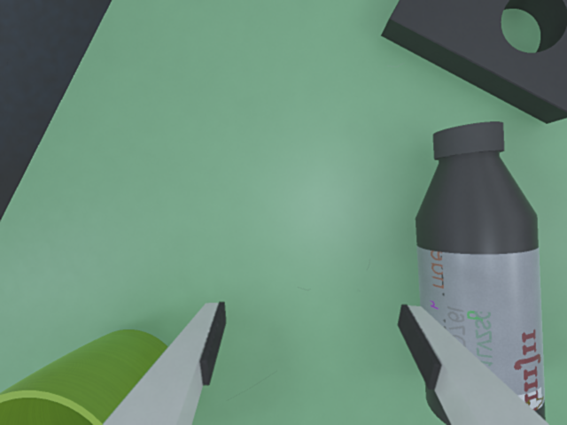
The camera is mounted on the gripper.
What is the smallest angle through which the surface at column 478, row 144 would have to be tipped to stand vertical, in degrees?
79°.
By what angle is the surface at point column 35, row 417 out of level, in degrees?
85°.
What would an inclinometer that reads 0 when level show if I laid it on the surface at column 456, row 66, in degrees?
90°.
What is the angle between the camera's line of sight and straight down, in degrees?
4°.
